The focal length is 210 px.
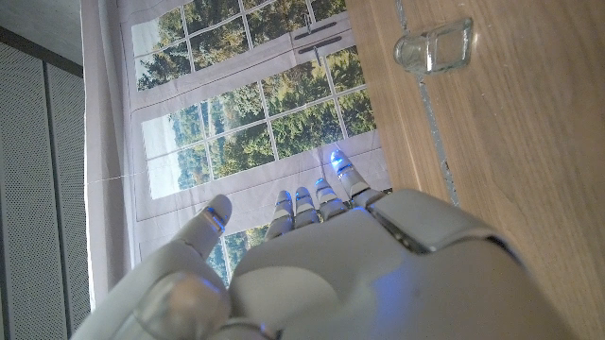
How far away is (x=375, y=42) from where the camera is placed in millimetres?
439

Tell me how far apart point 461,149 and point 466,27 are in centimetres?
11.7

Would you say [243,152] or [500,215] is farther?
[243,152]

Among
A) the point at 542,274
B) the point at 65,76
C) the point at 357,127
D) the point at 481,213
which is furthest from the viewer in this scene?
the point at 65,76

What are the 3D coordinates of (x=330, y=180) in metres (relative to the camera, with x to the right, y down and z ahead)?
(0.086, 0.014, 0.560)

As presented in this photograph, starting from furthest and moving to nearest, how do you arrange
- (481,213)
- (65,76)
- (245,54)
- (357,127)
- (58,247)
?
(65,76) → (58,247) → (245,54) → (357,127) → (481,213)

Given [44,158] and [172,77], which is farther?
[44,158]

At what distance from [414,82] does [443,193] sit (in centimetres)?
15.8

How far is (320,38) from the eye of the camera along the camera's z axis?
0.606 m

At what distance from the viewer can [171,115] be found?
2.137 feet

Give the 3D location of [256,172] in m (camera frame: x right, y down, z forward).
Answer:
(-0.114, -0.007, 0.590)

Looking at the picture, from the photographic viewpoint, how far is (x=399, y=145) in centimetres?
43.6

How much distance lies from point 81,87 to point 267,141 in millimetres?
1448

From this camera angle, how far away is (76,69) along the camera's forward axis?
126.9cm

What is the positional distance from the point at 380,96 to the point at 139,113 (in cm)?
71.3

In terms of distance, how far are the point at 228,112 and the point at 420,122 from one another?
1.648 ft

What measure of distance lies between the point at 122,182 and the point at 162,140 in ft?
0.543

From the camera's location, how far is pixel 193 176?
61.5 centimetres

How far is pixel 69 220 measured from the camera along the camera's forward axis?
1074 millimetres

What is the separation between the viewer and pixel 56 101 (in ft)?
3.717

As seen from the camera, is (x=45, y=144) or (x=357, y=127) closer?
(x=357, y=127)

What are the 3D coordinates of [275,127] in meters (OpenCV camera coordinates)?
(-0.062, -0.122, 0.599)

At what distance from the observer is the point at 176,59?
0.677 meters
